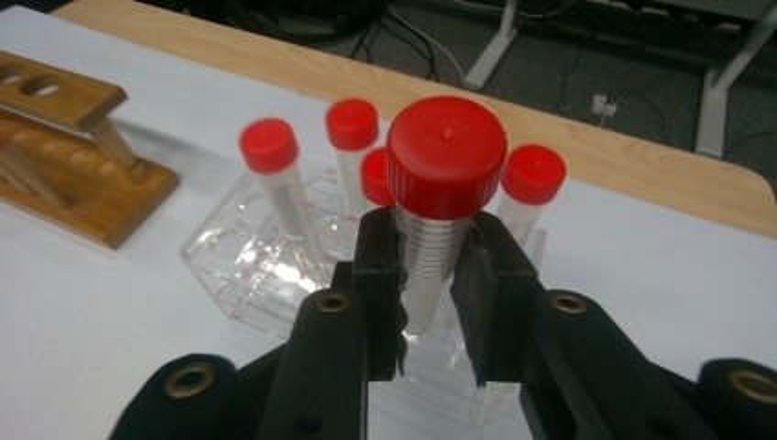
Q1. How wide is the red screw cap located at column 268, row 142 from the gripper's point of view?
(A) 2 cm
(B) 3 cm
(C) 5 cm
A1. (A) 2 cm

